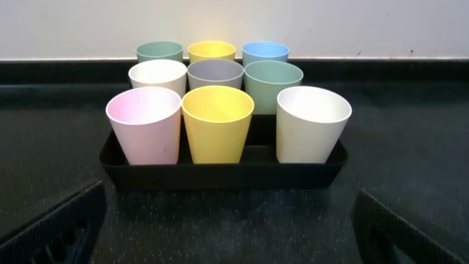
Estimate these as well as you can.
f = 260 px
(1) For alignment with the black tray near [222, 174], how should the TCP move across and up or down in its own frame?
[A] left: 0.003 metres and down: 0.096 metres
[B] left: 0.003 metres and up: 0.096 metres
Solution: [A]
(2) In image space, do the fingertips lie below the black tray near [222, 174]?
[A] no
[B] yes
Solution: [B]
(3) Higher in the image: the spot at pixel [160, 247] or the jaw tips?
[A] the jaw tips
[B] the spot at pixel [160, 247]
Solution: [A]
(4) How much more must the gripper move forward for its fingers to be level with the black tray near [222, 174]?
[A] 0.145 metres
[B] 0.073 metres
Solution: [A]
